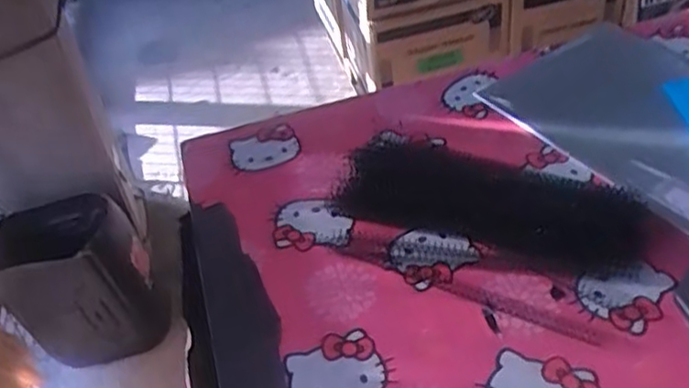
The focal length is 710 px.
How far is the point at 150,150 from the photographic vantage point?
2.478 metres

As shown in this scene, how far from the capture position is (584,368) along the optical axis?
56.4 centimetres

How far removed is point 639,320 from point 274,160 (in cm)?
42.2

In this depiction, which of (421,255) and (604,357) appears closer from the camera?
(604,357)

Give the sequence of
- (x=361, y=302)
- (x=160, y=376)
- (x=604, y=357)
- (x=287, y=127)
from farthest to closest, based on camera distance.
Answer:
1. (x=160, y=376)
2. (x=287, y=127)
3. (x=361, y=302)
4. (x=604, y=357)

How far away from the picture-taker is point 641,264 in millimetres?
637

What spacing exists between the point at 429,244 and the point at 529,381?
170 mm

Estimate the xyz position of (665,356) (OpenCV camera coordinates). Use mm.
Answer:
(252, 127, 559)

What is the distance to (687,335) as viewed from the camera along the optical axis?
1.888ft

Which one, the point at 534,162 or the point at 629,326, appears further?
the point at 534,162

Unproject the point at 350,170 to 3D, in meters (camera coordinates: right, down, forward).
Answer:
(0.006, -0.025, 0.749)

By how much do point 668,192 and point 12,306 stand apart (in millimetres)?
1371

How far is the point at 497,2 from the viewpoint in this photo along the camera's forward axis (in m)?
2.254

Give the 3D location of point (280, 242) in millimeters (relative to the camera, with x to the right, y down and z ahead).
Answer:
(-63, 48, 710)

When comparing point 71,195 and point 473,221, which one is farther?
point 71,195

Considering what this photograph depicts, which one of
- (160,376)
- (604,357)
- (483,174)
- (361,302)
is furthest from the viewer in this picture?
(160,376)

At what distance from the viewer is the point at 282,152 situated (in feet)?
2.725

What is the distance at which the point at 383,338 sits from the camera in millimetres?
603

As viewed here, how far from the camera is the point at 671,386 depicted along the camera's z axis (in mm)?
540

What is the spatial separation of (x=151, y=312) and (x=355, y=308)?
3.789 ft

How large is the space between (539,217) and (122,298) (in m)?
1.219

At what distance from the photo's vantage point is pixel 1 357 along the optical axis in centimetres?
143.5

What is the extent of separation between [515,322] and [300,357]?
0.603ft
